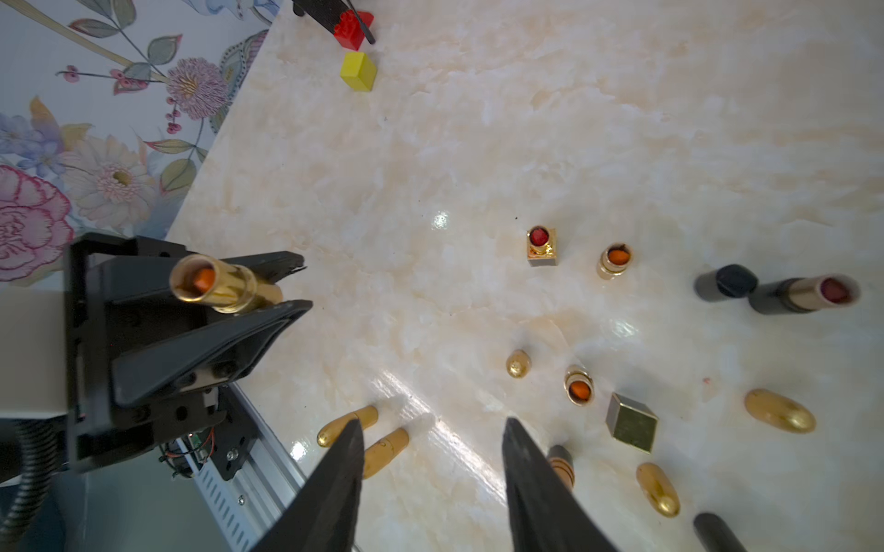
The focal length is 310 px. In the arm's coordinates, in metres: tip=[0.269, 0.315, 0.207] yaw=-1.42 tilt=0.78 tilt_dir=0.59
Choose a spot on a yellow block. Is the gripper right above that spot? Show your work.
Yellow block: at (357, 70)
Where the gripper would land: (519, 376)
Offset right in the picture: about -0.164 m
Offset up in the picture: about 0.320 m
Picture right, in the arm's axes = (cos(yaw), sin(yaw)) = (cos(-1.42), sin(-1.42)) = (0.150, -0.989)
Picture up, in the arm's axes = (-sin(yaw), cos(yaw)) = (0.989, 0.150)
Move = offset right * picture right + offset up * picture up = -0.164 * (0.150, -0.989) + 0.320 * (0.989, 0.150) = (0.292, 0.210) m
New position = tip + move = (0.269, 0.315) + (0.292, 0.210) = (0.561, 0.525) m
Length of the move = sqrt(0.292^2 + 0.210^2) = 0.360 m
Lined up (within 0.02 m)? 0.360 >= 0.02, so no
